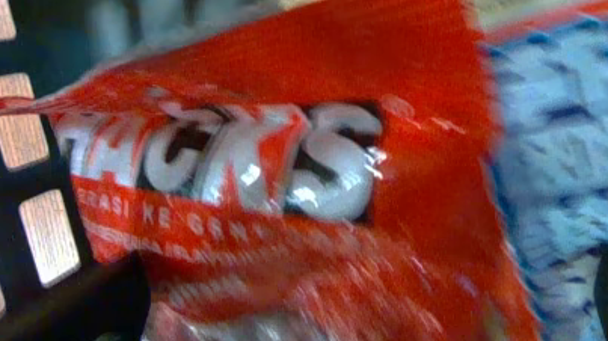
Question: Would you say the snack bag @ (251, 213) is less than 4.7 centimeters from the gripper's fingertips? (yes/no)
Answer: Yes

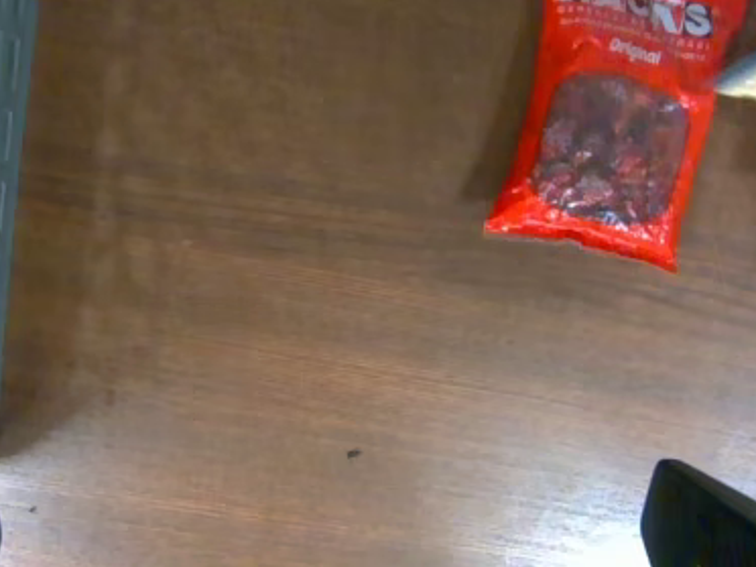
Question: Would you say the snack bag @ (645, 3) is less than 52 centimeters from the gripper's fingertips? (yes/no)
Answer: Yes

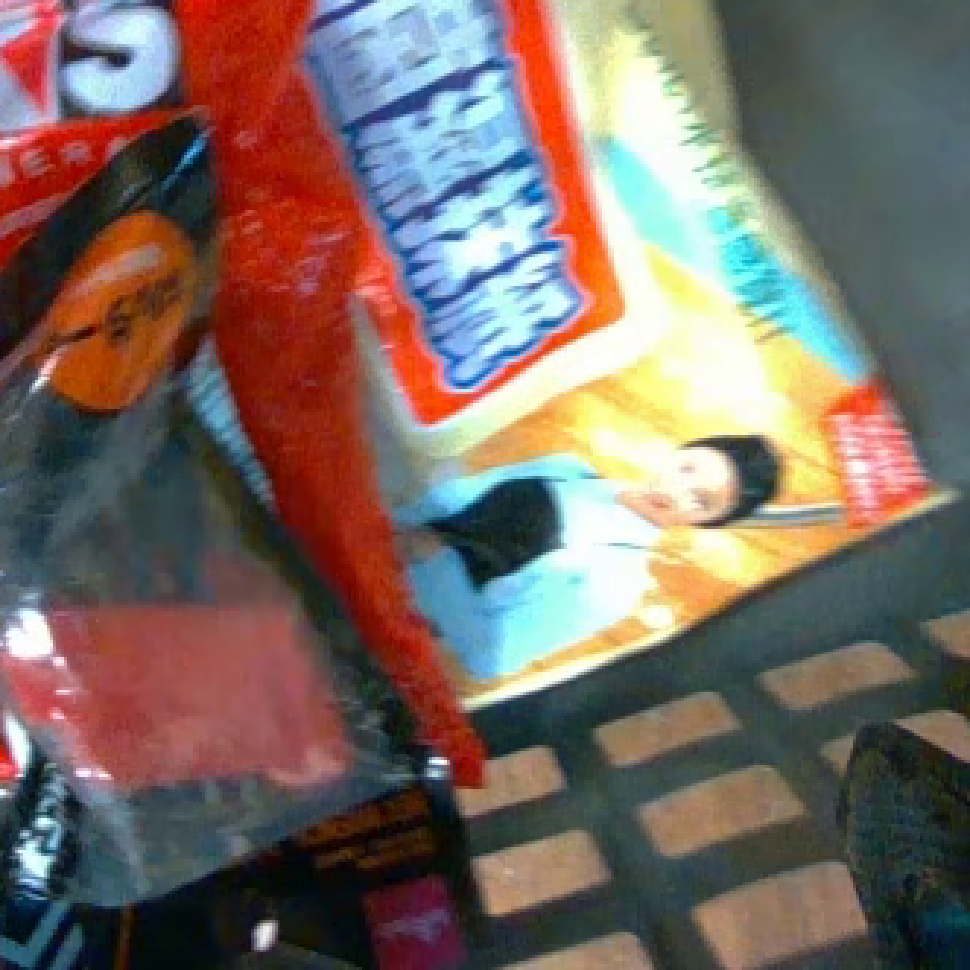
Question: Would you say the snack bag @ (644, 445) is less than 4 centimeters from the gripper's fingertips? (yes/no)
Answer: No

